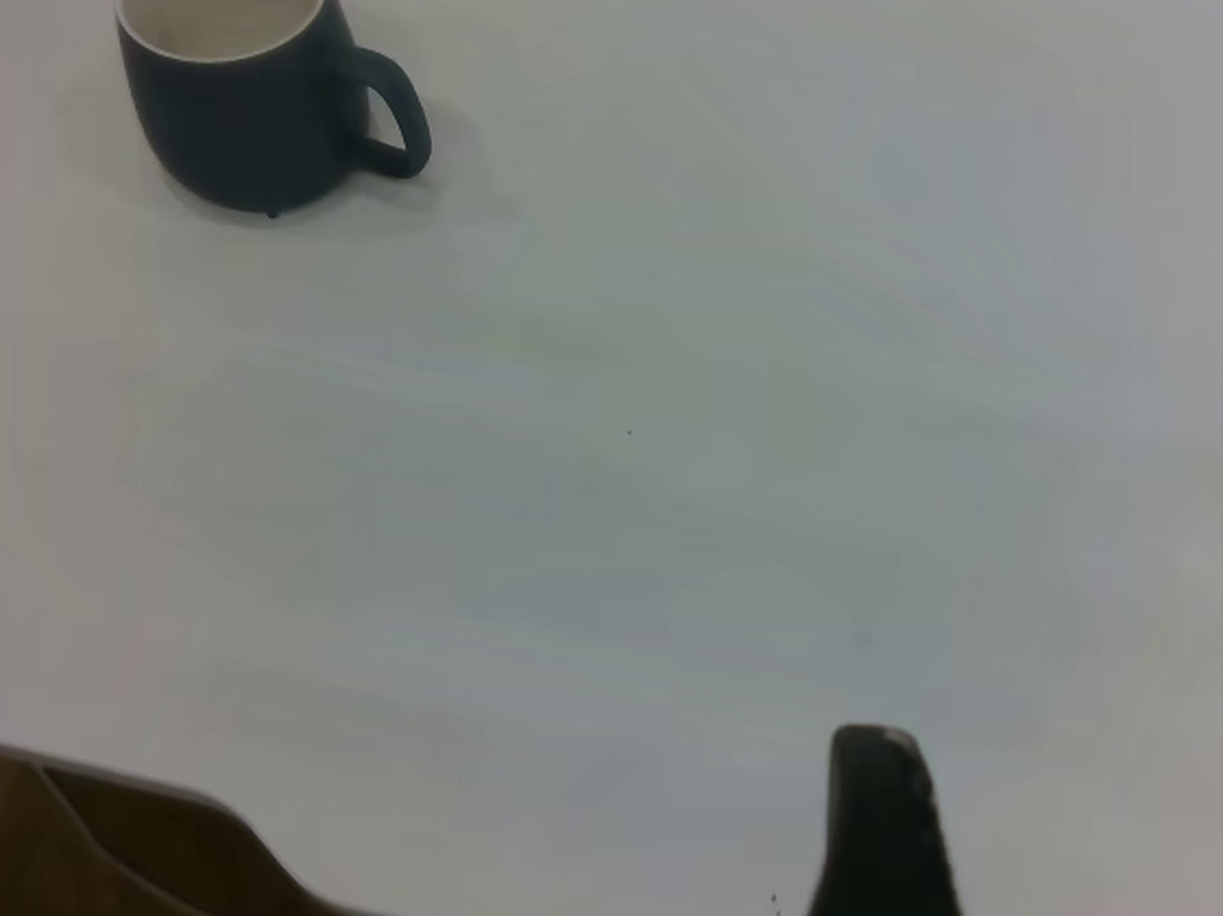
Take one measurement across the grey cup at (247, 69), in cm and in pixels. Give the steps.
True span ≈ 9.2 cm
Endpoints: (133, 103), (352, 38)
Span in pixels = √((352 - 133)² + (103 - 38)²) = 228 px
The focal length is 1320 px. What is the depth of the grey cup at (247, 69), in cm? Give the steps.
Distance from the camera = focal length · true span / span in pixels = 1320 · 9.2 / 228 = 53.3 cm
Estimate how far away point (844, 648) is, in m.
0.49
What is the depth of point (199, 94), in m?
0.51
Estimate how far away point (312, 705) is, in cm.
47.4
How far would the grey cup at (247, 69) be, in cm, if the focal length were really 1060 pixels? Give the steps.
Distance from the camera = focal length · true span / span in pixels = 1060 · 9.2 / 228 = 42.8 cm
